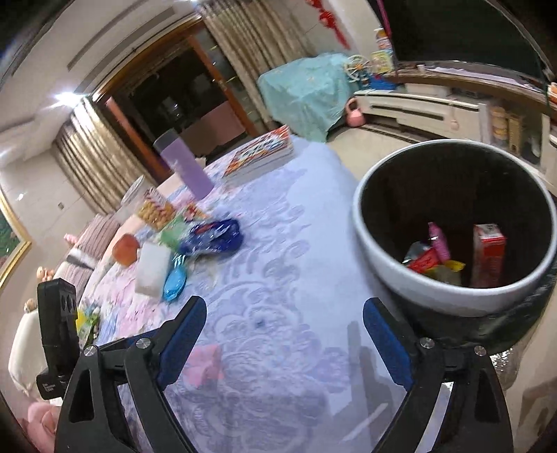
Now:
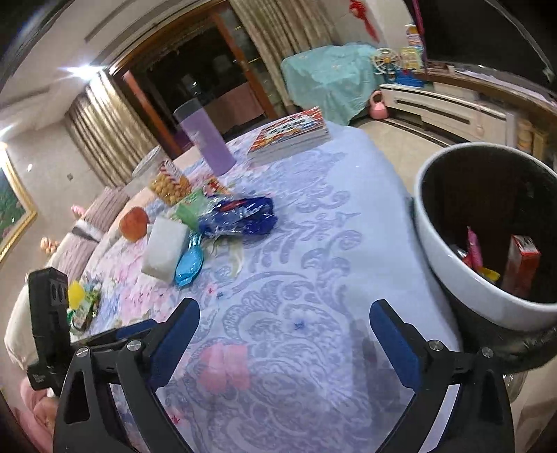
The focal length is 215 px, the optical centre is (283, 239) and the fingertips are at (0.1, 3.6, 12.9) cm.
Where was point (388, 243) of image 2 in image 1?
[332, 248]
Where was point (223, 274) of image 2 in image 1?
[202, 288]
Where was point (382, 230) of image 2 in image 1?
[327, 238]
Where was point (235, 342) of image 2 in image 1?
[212, 342]
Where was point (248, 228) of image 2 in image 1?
[219, 246]
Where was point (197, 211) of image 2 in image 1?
[178, 235]
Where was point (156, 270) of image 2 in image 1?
[148, 289]
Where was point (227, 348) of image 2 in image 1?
[205, 348]
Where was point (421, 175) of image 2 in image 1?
[363, 182]
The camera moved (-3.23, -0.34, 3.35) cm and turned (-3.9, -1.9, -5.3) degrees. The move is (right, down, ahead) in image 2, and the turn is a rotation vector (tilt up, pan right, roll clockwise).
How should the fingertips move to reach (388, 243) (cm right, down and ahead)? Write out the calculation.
In image 1: (332, 248)
Lens distortion: too large to triangulate
Depth by eye ≈ 15.0 cm
Right of the camera ≈ 8.0 cm
Down from the camera ≈ 0.3 cm
From the fingertips = (right, down, depth) − fingertips = (8.0, 0.3, 15.0) − (0.1, 3.6, 12.9) = (7.9, -3.3, 2.1) cm
Between the fingers? no
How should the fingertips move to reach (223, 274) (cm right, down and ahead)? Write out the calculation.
In image 1: (202, 288)
Lens distortion: too large to triangulate
Depth by eye ≈ 22.3 cm
Right of the camera ≈ -6.5 cm
Down from the camera ≈ 3.8 cm
From the fingertips = (right, down, depth) − fingertips = (-6.5, 3.8, 22.3) − (0.1, 3.6, 12.9) = (-6.6, 0.2, 9.4) cm
Between the fingers? no
